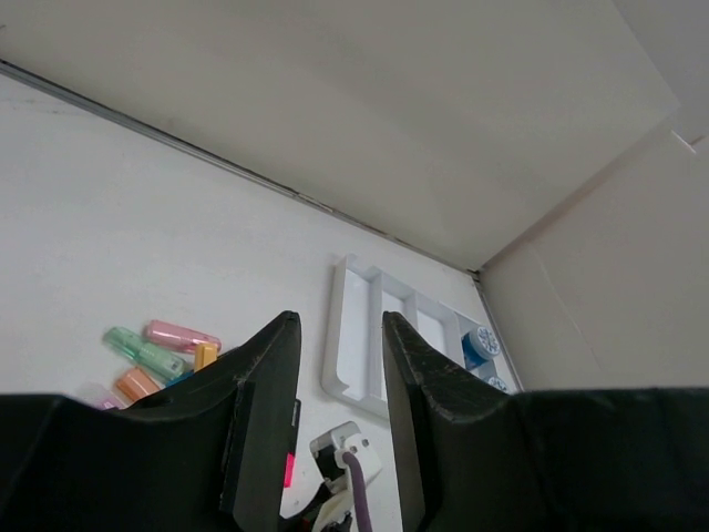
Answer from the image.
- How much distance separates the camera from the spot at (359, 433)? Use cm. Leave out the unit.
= 33.2
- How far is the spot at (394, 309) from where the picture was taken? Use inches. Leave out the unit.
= 31.1
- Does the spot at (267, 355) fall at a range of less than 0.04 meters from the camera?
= No
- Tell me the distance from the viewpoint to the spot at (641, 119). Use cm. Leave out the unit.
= 84.2
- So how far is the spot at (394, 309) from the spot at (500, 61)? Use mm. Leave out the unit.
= 453
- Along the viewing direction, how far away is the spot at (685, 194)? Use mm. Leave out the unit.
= 802
